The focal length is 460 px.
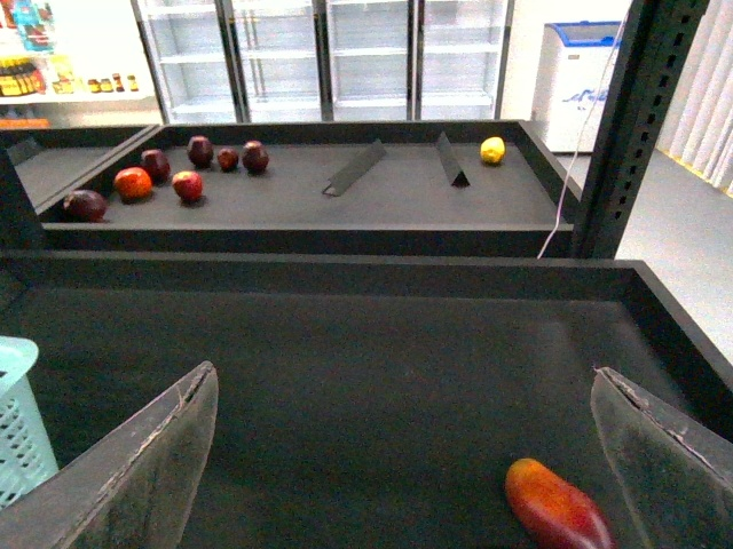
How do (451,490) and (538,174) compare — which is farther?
(538,174)

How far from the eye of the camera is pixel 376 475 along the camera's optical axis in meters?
0.521

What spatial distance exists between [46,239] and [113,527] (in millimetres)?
1053

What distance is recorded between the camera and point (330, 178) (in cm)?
124.0

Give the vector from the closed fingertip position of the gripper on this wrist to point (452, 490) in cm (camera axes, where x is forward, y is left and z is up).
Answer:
(39.9, -8.7, -20.9)

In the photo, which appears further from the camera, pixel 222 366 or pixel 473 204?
pixel 473 204

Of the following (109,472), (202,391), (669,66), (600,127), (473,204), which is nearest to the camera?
(109,472)

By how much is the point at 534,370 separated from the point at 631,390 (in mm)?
606

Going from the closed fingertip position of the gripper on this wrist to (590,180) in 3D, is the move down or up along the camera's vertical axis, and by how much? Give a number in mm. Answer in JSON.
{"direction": "up", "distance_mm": 190}

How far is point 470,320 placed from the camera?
0.749 meters

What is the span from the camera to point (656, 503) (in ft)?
0.264

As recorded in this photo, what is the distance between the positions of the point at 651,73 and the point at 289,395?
0.659 meters

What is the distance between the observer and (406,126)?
4.895 ft

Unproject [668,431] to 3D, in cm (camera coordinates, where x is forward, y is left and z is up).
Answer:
(7.7, -5.2, -2.6)

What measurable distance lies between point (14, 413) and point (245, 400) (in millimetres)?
260

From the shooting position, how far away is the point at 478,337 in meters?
0.714

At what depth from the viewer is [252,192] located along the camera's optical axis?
1.197m

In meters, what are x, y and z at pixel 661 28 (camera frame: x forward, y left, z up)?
(0.588, -0.383, 0.328)

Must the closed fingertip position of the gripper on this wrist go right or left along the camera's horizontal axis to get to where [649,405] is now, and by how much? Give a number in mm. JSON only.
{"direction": "right", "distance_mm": 44}

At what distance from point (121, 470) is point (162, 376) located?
659mm

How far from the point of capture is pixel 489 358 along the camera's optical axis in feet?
2.215

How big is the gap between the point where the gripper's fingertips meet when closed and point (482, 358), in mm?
605

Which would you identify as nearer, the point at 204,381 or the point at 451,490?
the point at 204,381

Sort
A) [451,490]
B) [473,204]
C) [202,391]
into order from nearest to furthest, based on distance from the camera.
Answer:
[202,391] → [451,490] → [473,204]

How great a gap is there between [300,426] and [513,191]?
838 mm

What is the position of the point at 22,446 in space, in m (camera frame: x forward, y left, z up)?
(0.430, 0.328, -0.159)

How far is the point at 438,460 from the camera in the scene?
53.3 cm
